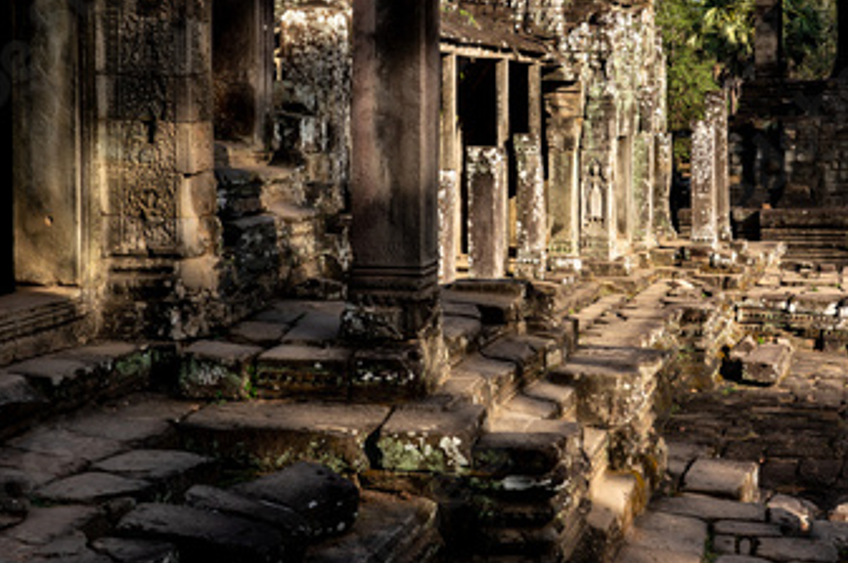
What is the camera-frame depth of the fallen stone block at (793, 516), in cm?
626.2
